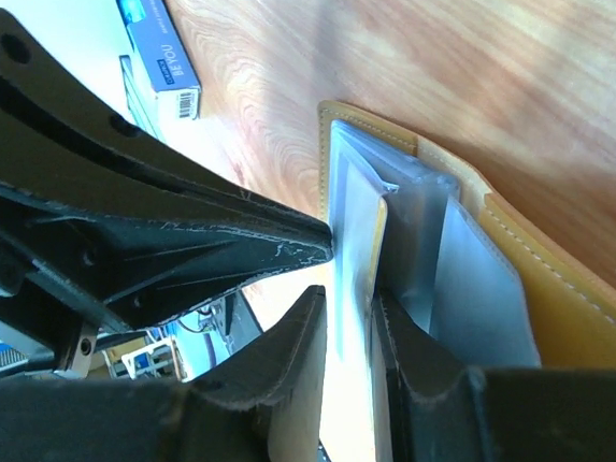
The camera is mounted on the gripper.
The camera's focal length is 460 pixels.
In camera coordinates, the spot at pixel (x=116, y=391) has a depth of 1.4 inches.
The image puts the spot at pixel (x=281, y=352) at a depth of 3.5 inches.
In this image, the depth of the spot at pixel (x=606, y=35) is roughly 3.3 inches.
In camera coordinates, the spot at pixel (x=119, y=4) has a depth of 15.1 inches.
